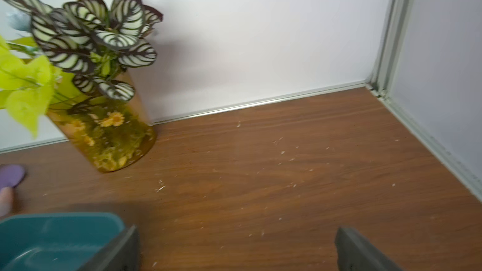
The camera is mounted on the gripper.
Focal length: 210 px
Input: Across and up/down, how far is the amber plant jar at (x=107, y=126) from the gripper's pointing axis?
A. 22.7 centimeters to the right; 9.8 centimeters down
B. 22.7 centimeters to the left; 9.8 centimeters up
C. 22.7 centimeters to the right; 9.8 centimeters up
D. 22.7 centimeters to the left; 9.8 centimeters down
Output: D. 22.7 centimeters to the left; 9.8 centimeters down
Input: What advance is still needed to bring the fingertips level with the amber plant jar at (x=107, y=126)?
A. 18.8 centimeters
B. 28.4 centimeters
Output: B. 28.4 centimeters
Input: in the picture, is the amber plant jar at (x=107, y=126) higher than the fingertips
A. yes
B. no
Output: A. yes
